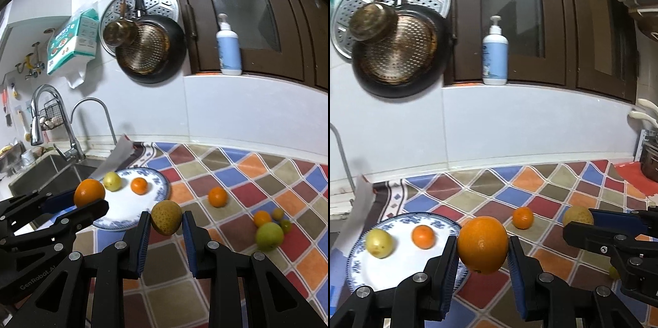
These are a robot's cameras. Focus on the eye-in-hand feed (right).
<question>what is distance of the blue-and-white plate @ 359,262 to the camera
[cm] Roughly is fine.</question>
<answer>About 26 centimeters.</answer>
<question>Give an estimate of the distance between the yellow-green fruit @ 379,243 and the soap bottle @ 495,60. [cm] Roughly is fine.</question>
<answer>About 45 centimeters.</answer>
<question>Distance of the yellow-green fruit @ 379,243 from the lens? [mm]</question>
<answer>About 265 millimeters.</answer>
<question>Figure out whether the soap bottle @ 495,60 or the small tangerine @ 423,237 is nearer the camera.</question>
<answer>The small tangerine.</answer>
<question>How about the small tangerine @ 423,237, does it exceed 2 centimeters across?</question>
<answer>Yep.</answer>
